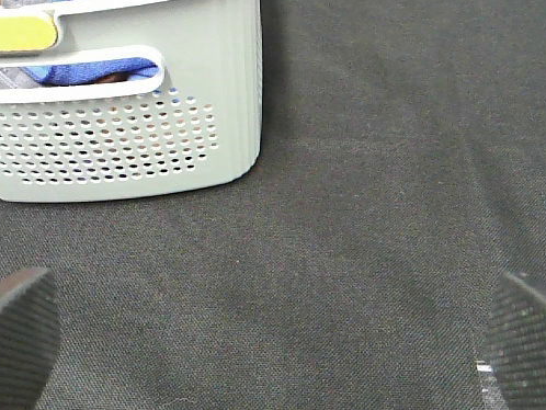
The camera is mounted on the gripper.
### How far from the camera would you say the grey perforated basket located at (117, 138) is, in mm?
About 379 millimetres.

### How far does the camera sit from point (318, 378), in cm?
About 36.2 centimetres.

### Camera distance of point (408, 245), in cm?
About 41.8 centimetres.

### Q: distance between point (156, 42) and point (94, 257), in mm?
About 185 millimetres.

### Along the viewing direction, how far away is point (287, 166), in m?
About 0.468 metres.

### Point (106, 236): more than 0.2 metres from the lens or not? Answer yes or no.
Yes.

